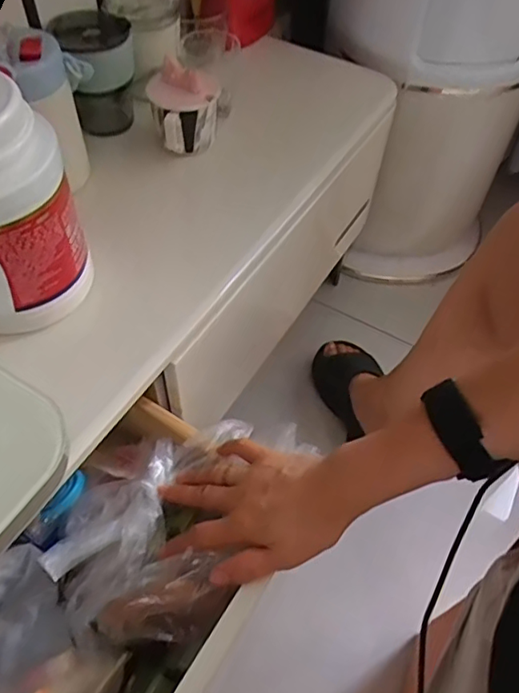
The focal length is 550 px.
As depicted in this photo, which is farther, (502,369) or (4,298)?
(4,298)

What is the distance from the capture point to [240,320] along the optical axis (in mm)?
960

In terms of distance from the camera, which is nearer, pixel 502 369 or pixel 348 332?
pixel 502 369

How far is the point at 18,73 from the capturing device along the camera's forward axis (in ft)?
1.553

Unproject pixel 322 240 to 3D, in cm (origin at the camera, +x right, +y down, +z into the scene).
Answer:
(12.2, -20.5, 106.9)

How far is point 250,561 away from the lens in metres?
0.389

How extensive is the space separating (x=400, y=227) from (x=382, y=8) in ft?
1.475

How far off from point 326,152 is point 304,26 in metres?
0.269

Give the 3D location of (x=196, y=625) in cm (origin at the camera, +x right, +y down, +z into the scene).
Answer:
(-4.7, 20.7, 41.1)

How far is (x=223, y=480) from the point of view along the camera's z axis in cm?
45.3

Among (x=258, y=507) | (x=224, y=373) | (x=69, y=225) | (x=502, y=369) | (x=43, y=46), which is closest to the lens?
(x=502, y=369)

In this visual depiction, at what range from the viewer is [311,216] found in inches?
40.28

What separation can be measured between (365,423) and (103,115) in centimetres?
54.8

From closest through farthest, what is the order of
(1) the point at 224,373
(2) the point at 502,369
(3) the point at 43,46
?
(2) the point at 502,369
(3) the point at 43,46
(1) the point at 224,373

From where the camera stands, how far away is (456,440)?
35.3cm

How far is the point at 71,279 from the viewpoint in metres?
0.468

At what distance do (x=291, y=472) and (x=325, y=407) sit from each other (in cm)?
51.7

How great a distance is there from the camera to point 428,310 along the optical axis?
1.100 meters

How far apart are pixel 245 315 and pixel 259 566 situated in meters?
0.609

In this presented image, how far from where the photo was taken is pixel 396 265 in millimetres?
1145

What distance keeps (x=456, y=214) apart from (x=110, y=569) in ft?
3.253

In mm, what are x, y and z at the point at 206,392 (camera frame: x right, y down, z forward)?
(-97, 84, 1011)
